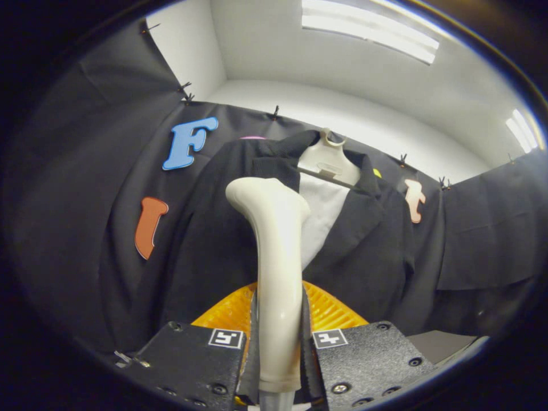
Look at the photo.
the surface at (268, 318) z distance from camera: 9 centimetres
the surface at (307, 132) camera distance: 34 centimetres
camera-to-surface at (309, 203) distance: 27 centimetres
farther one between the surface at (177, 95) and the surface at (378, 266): the surface at (177, 95)
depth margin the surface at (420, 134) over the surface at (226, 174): 102 centimetres
